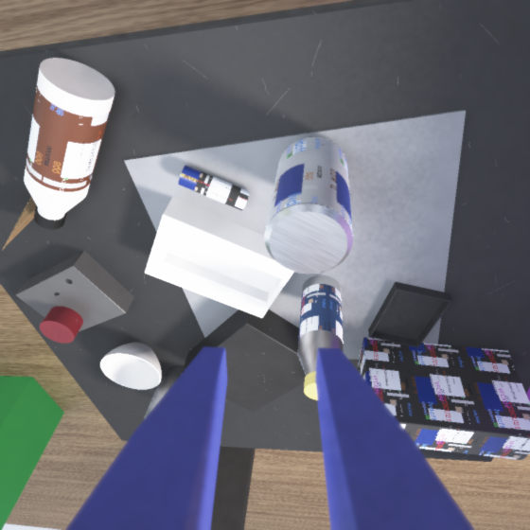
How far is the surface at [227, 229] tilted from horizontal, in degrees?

90

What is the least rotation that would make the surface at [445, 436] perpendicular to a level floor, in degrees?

90

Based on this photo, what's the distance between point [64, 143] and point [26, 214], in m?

0.13

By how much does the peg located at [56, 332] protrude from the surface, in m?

0.03

